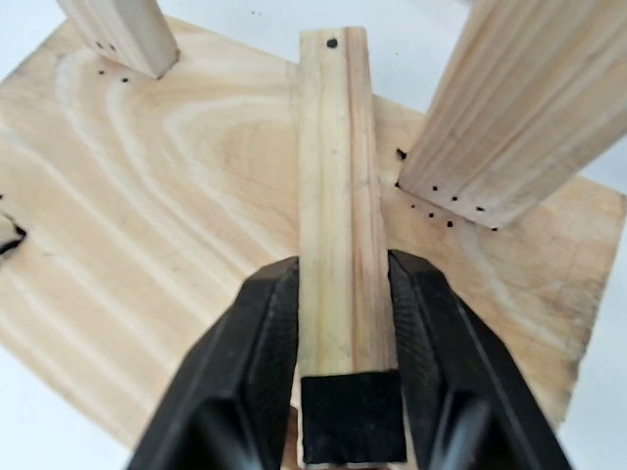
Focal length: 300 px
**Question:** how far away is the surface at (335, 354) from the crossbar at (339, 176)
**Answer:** approximately 59 mm

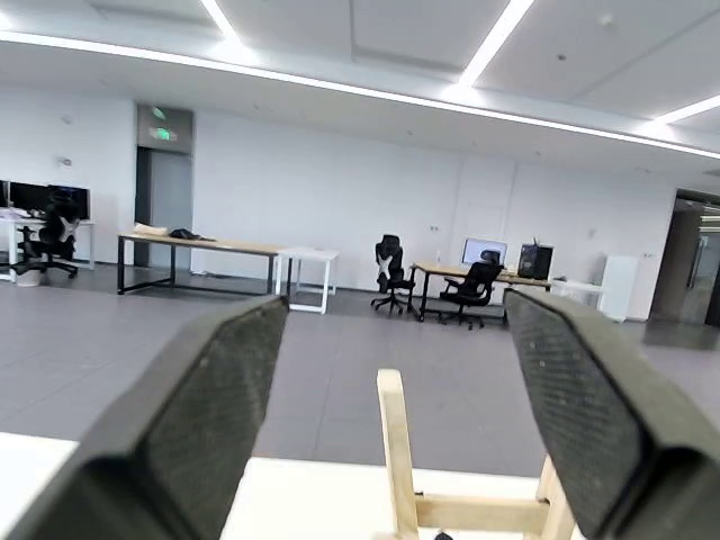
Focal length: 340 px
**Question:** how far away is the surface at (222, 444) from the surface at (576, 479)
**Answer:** approximately 70 mm

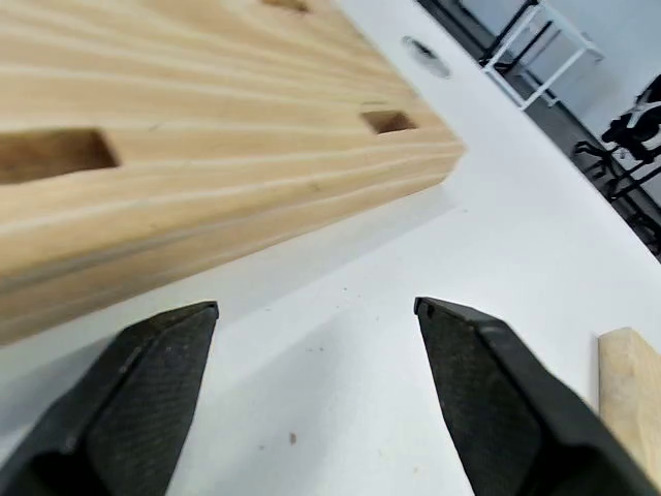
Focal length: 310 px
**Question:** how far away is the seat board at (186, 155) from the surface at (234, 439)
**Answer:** approximately 84 mm

